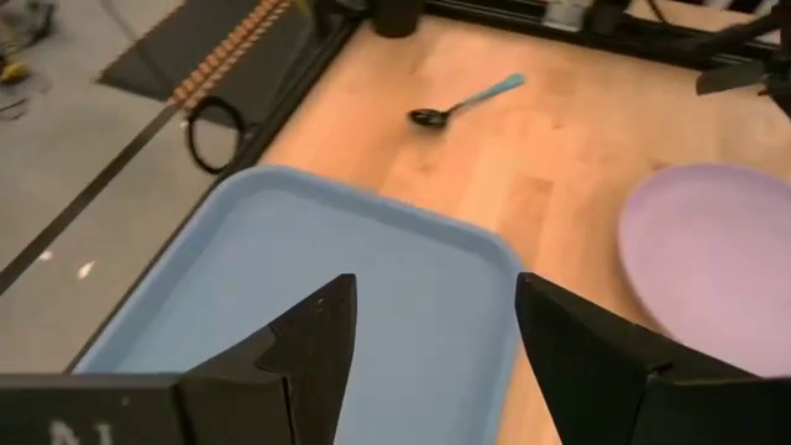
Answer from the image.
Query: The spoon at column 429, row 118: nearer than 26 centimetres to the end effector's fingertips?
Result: No.
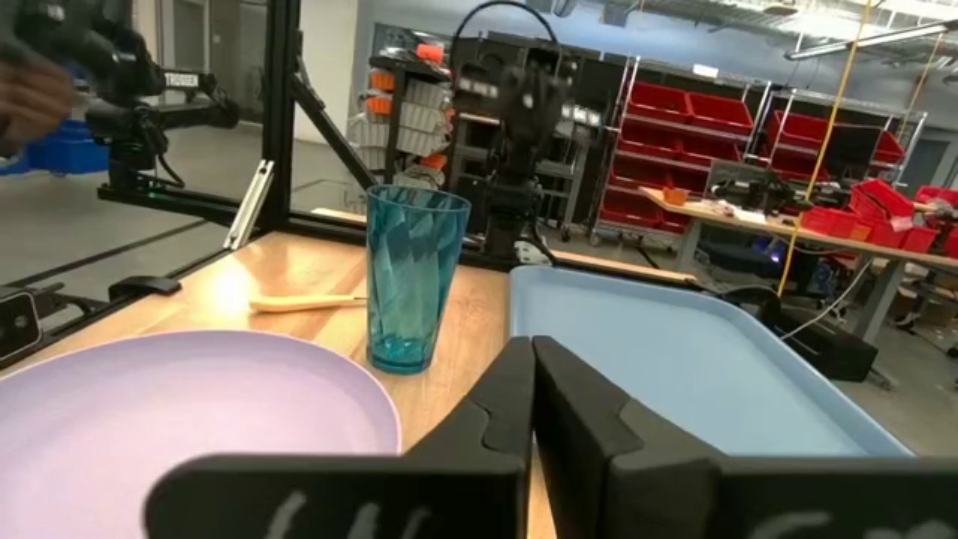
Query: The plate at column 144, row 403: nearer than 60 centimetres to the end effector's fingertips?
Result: Yes.
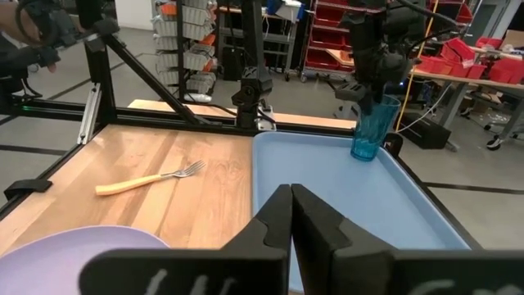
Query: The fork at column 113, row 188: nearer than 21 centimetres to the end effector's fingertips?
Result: No.
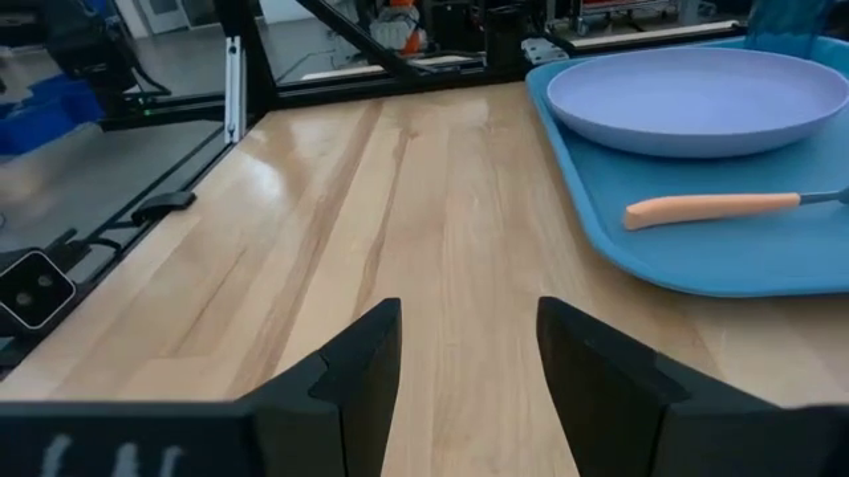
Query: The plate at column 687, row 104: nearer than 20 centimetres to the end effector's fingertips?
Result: No.
